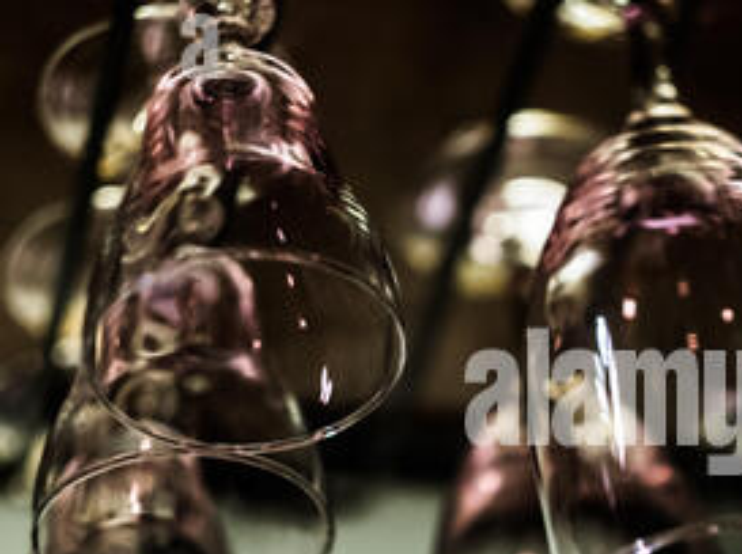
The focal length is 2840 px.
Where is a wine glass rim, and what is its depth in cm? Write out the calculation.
Position in the image: (281, 444)
Opposite edges: (91, 389), (403, 327)
Span in the image = √((403 − 91)² + (389 − 327)²) = 318 px
Physical span ≈ 6.3 cm
Distance = focal length × physical span / span in the image = 2840 × 6.3 / 318 = 56.3 cm
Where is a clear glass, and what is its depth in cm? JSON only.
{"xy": [686, 435], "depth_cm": 53.1}
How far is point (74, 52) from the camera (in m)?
0.809
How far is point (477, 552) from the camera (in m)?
0.726
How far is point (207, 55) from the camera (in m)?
0.598
